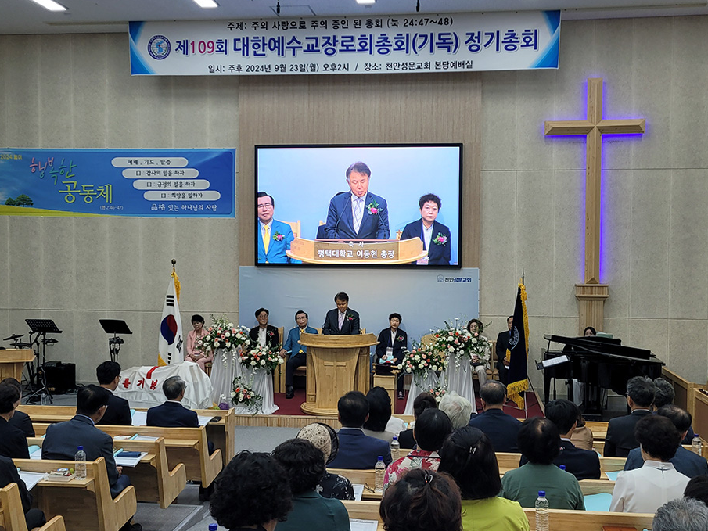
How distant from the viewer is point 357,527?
10.3ft

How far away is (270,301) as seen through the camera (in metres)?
10.1

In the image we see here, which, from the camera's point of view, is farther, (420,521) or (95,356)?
(95,356)

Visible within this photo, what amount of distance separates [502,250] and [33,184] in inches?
281

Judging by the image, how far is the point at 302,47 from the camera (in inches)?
384

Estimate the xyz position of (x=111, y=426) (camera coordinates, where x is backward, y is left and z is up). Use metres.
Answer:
(-5.05, 1.78, -1.19)

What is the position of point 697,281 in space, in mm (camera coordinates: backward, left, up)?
(-9393, -4751, -227)

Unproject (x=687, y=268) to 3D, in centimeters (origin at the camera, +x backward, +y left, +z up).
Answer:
(-942, -462, -4)

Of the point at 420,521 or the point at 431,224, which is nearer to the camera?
the point at 420,521

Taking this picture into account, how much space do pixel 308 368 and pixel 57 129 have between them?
18.7 ft

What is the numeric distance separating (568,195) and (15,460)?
783 cm

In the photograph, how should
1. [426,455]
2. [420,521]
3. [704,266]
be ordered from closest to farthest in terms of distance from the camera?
[420,521] < [426,455] < [704,266]

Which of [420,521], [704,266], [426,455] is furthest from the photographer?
[704,266]

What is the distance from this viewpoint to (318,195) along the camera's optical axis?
9912 millimetres

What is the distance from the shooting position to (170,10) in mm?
9587

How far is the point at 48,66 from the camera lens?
10553mm

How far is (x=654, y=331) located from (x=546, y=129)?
321cm

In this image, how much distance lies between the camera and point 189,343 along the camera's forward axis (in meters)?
9.38

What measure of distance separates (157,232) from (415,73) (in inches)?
178

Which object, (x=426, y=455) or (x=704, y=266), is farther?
(x=704, y=266)

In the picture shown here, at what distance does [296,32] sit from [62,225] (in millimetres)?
4587

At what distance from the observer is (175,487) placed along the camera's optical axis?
191 inches

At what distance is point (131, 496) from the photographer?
4471 mm
